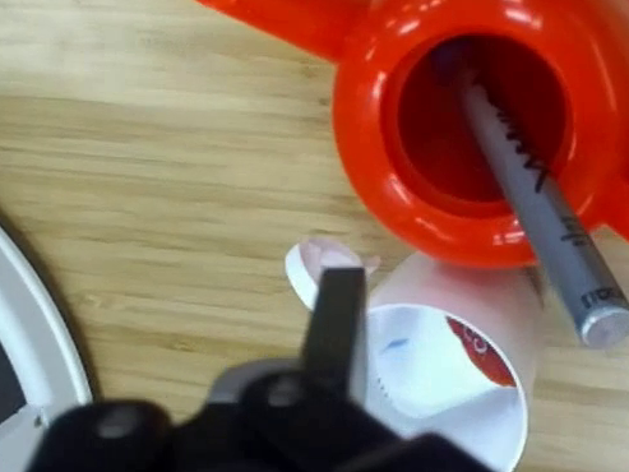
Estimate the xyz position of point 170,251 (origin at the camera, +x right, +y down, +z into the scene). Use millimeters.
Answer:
(-60, 6, 416)

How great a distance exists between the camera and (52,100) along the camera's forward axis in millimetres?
413

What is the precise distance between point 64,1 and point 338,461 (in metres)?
0.336

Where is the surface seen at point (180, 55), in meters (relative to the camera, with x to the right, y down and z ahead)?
(-0.053, -0.073, 0.386)

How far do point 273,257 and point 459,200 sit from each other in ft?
0.447

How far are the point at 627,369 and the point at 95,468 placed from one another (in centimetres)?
29.6

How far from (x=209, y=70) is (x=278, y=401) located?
284mm

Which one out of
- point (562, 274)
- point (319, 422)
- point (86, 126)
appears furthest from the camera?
point (86, 126)

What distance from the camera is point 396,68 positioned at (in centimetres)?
26.9

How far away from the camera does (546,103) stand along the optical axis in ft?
0.885

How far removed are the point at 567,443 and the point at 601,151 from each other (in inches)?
6.74

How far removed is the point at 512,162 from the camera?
25.4 cm

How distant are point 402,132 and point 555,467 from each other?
18.4 centimetres

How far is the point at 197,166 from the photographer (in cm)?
39.8

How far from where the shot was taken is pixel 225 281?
0.411 metres

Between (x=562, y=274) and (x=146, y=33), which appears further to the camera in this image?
(x=146, y=33)

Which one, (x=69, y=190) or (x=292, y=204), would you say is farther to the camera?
(x=69, y=190)

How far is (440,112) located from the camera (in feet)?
0.952

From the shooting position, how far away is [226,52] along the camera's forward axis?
14.89 inches

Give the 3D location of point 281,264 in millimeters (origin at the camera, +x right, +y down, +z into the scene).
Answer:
(-13, 12, 399)

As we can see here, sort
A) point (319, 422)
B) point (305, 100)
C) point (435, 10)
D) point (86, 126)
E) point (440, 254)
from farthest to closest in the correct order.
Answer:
point (86, 126), point (305, 100), point (440, 254), point (435, 10), point (319, 422)

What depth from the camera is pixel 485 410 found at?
32.0 centimetres

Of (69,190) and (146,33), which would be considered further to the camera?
(69,190)
